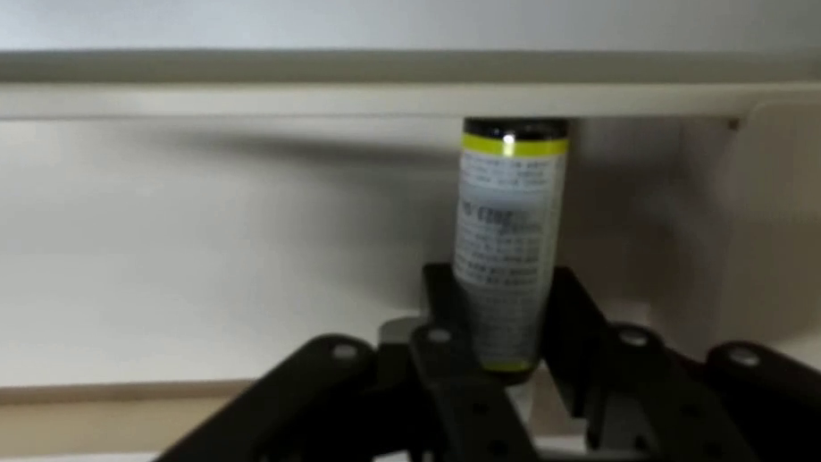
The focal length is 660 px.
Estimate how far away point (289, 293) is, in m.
0.178
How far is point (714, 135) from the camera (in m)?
0.153
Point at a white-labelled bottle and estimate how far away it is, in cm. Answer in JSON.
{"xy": [509, 219], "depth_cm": 14.3}
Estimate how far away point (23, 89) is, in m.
0.139
